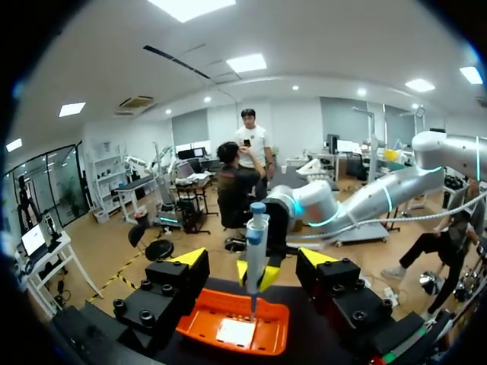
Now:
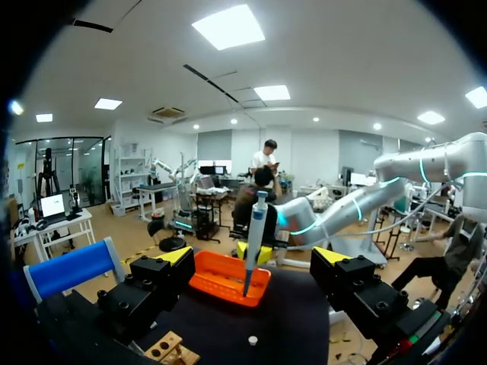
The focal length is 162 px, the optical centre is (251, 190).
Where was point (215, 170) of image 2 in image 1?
[194, 153]
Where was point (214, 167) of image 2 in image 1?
[192, 150]
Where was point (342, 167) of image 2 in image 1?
[326, 135]
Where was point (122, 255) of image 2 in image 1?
[113, 268]
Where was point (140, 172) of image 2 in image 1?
[117, 171]
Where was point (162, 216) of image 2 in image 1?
[145, 214]
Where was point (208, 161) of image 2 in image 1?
[185, 145]
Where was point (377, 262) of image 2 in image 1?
[378, 236]
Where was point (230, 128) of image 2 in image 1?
[204, 107]
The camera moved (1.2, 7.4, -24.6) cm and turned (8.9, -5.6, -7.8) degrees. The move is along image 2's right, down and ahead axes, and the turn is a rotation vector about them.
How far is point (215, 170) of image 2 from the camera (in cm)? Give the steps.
Same point in image 1: (194, 153)
Lens distortion: small
With the camera's turn undone = (194, 153) rotated by (-8.9, 5.6, 7.8) degrees = (216, 173)
Shift in y = 173 − 170 = 3 px, too small to triangulate
Depth ≈ 574.8 cm
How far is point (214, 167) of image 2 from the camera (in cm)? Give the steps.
Same point in image 1: (192, 150)
Lens distortion: small
With the camera's turn undone = (192, 150) rotated by (-8.9, 5.6, 7.8) degrees = (215, 170)
Shift in y = 170 − 167 = 3 px, too small to triangulate
Depth ≈ 575.8 cm
